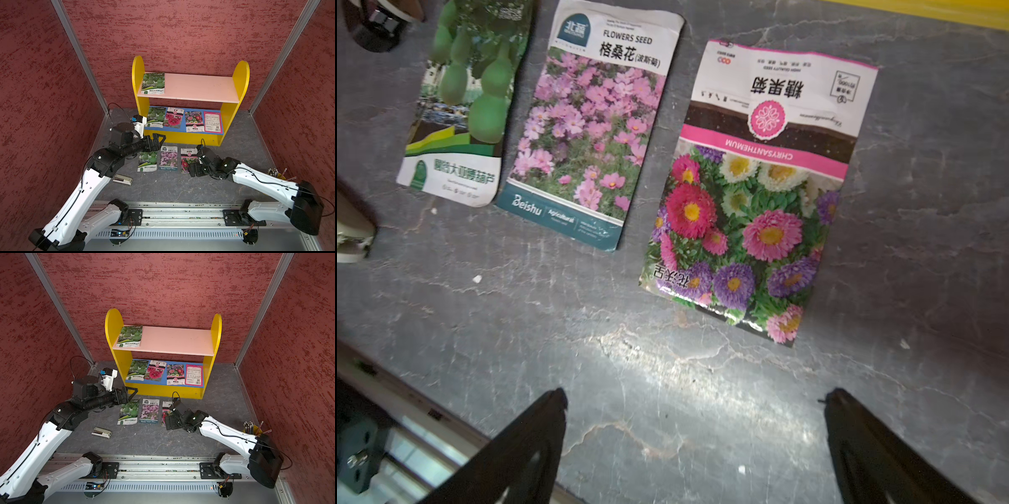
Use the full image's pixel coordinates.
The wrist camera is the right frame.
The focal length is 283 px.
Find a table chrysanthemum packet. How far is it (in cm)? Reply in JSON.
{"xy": [759, 195], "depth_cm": 18.9}
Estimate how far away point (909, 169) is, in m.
0.169
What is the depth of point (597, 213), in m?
0.214
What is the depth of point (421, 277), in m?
0.264
